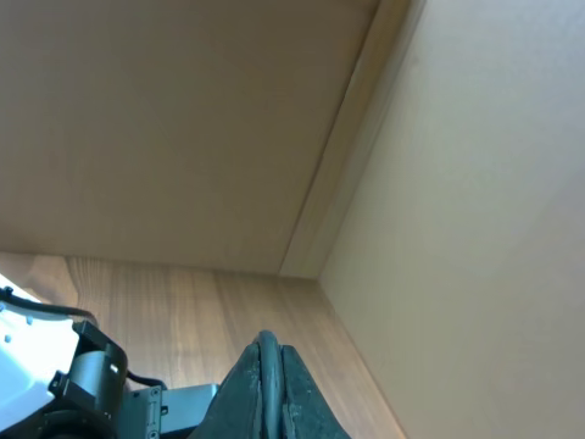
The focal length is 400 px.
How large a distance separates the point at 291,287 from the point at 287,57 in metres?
0.514

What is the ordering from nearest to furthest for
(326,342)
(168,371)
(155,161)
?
(168,371)
(155,161)
(326,342)

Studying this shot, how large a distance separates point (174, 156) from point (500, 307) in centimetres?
61.6

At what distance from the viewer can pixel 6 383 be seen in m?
0.212

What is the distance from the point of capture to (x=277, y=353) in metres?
0.086

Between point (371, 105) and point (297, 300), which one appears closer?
point (371, 105)

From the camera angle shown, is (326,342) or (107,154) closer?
(107,154)

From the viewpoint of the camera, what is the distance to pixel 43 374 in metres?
0.217

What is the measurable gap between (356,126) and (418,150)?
0.579ft

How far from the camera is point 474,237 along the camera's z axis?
60.8cm

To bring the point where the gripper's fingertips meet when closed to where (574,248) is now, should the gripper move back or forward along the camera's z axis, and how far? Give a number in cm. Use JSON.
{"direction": "forward", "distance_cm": 38.5}

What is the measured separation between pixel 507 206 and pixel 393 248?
9.66 inches

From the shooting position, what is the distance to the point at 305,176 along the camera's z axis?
2.912 feet

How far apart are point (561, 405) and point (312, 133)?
0.611 metres

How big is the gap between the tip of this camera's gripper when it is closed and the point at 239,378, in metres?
0.023

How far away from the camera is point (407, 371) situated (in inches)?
27.51

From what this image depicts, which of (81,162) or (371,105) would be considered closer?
(81,162)

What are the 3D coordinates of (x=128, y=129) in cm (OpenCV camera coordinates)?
(-30.8, -16.8, 72.4)

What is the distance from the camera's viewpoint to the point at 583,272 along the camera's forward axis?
1.538 feet

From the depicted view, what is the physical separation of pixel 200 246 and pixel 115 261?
0.185m

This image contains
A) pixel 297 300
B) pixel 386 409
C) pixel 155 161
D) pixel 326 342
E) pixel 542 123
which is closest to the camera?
pixel 542 123

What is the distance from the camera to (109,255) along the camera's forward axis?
0.827 m

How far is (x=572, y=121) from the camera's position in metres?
0.499

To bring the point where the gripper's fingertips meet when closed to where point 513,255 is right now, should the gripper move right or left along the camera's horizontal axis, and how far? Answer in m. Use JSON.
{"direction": "right", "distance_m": 0.304}

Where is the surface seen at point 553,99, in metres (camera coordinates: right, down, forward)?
(0.338, -0.156, 0.525)

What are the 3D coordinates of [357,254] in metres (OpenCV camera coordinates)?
(0.142, 0.077, 0.880)

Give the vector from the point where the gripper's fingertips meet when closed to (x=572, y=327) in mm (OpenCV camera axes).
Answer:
(328, 91, 376)
